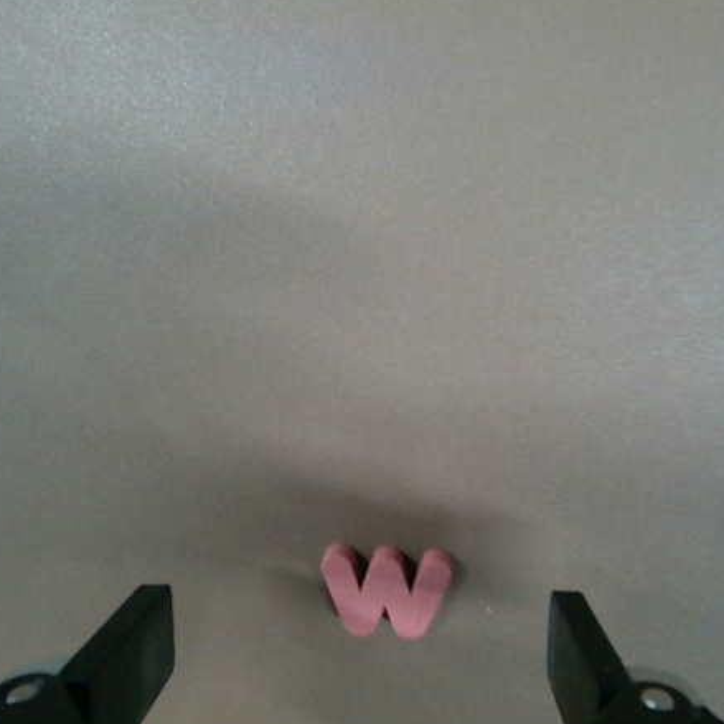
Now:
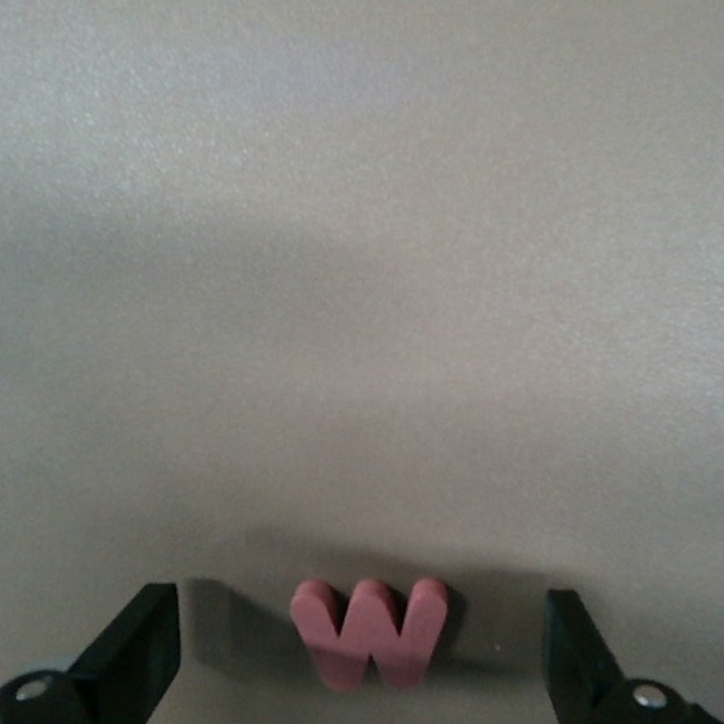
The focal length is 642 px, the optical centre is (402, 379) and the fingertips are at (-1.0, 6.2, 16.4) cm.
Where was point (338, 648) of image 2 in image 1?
[359, 601]
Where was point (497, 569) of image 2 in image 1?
[497, 544]
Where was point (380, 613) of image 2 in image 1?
[395, 573]
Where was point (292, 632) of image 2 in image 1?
[319, 583]
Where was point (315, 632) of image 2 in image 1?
[341, 586]
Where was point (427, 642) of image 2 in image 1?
[433, 600]
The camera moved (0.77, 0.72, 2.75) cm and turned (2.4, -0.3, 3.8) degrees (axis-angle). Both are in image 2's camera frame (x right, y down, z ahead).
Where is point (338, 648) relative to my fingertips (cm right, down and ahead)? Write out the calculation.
Match in image 1: (359, 601)
Lens distortion: small
With the camera's turn undone = (359, 601) rotated by (-2.4, 0.3, -3.8) degrees = (378, 634)
Disparity in x = 378 - 338 = 40 px
Pixels from centre = 378 - 402 = -24 px
Depth = (focal length * move right - pixels from centre * move ahead) / disparity = (642 * 0.77 - (-24) * 2.75) / 40 = (494.34 - (-66)) / 40 = 560.34 / 40 = 14.0 cm
Right of the camera = (x - centre x) * depth / focal length = (338 - 402) * 14.0 / 642 = -1.4 cm
Down from the camera = (y - centre y) * depth / focal length = (648 - 379) * 14.0 / 642 = 5.9 cm
From the fingertips = (right, down, depth) - fingertips = (-1.4, 5.9, 14.0) - (-1.0, 6.2, 16.4) = (-0.4, -0.3, -2.4) cm
Between the fingers? yes
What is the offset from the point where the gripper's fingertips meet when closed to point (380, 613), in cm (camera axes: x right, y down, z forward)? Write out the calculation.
Match in image 1: (395, 573)
Lens distortion: small
With the camera's turn undone = (395, 573) rotated by (-2.4, 0.3, -3.8) degrees = (412, 603)
Disparity in x = 412 - 380 = 32 px
Pixels from centre = 412 - 402 = 10 px
Depth = (focal length * move right - pixels from centre * move ahead) / disparity = (642 * 0.77 - 10 * 2.75) / 32 = (494.34 - 27.5) / 32 = 466.84 / 32 = 14.6 cm
Right of the camera = (x - centre x) * depth / focal length = (380 - 402) * 14.6 / 642 = -0.5 cm
Down from the camera = (y - centre y) * depth / focal length = (613 - 379) * 14.6 / 642 = 5.3 cm
From the fingertips = (right, down, depth) - fingertips = (-0.5, 5.3, 14.6) - (-1.0, 6.2, 16.4) = (0.5, -0.9, -1.8) cm
Between the fingers? maybe
